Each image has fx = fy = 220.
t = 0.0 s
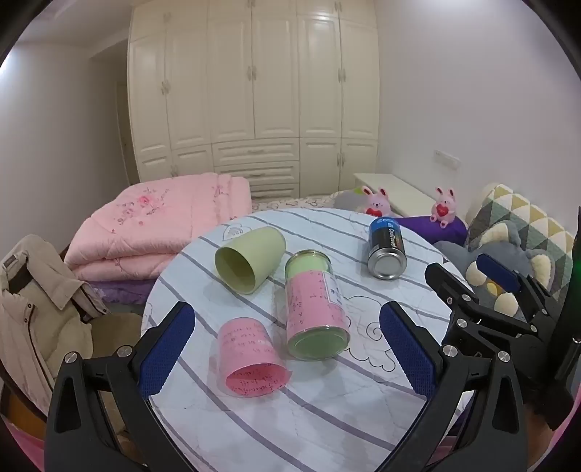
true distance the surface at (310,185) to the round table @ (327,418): 6.8 ft
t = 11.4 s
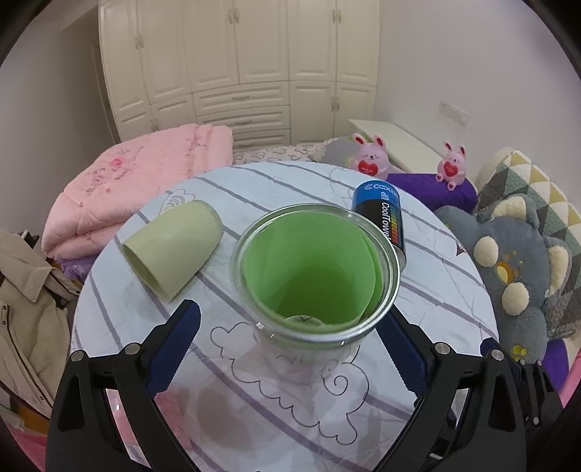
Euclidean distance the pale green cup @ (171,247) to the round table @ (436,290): 0.9 ft
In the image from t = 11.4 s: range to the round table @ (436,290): 0.7 ft
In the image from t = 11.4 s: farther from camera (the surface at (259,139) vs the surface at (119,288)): the surface at (259,139)
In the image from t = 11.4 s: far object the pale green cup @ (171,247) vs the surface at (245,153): the surface at (245,153)
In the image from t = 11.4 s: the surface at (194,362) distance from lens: 0.6 ft
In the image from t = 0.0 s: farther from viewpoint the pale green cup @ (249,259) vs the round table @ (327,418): the pale green cup
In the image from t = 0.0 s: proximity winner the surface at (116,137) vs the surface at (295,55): the surface at (295,55)
